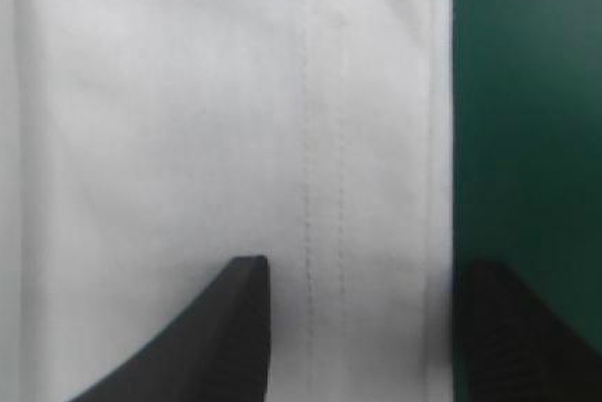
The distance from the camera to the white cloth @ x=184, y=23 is 11.2 cm.
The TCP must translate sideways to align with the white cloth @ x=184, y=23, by 3.0 cm to the left.
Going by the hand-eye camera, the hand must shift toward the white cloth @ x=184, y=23 up.
